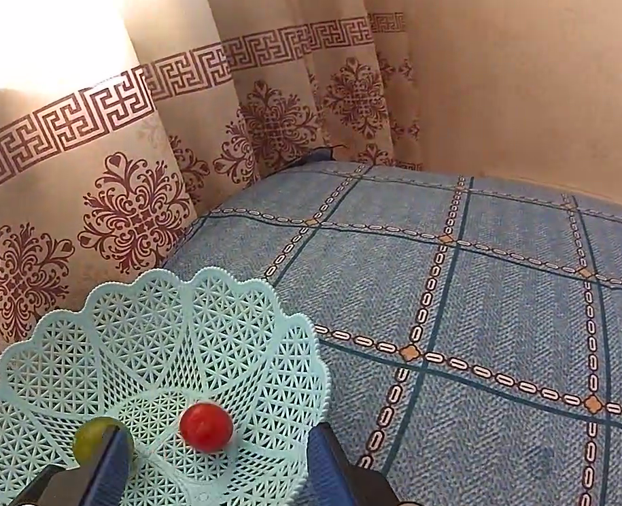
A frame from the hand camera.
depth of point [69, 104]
31.4 cm
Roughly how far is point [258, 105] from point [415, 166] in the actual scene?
62.2 cm
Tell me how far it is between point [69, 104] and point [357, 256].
28.3 cm
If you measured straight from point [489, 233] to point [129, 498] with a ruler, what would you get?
34.5 cm
